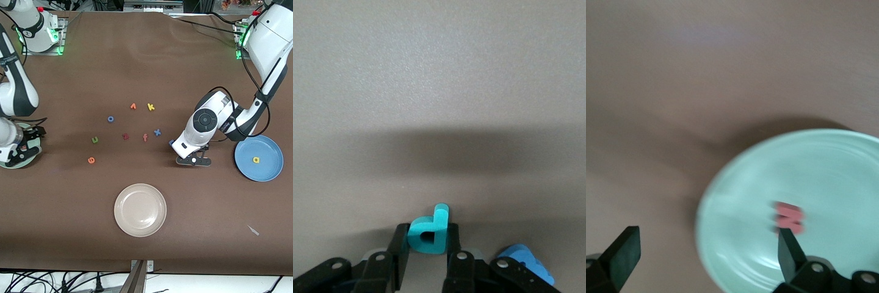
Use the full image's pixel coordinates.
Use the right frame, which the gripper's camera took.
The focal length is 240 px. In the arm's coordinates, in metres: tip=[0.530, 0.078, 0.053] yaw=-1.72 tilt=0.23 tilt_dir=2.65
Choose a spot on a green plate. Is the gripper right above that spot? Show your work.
Green plate: at (731, 201)
Going straight down, the gripper lands at: (717, 200)
Offset right in the picture ~ 0.012 m
Offset up in the picture ~ -0.004 m
Picture right, in the arm's axes = (cos(yaw), sin(yaw)) = (cos(-1.72), sin(-1.72)) = (-0.149, -0.989)
Picture up, in the arm's axes = (-sin(yaw), cos(yaw)) = (0.989, -0.149)
Move = offset right * picture right + offset up * picture up = 0.012 * (-0.149, -0.989) + (-0.004) * (0.989, -0.149) = (-0.006, -0.011) m
New position = tip + move = (0.530, 0.078) + (-0.006, -0.011) = (0.524, 0.067) m
Length of the move = sqrt((-0.006)**2 + (-0.011)**2) = 0.013 m
Lined up (within 0.02 m)? 0.013 < 0.02, so yes
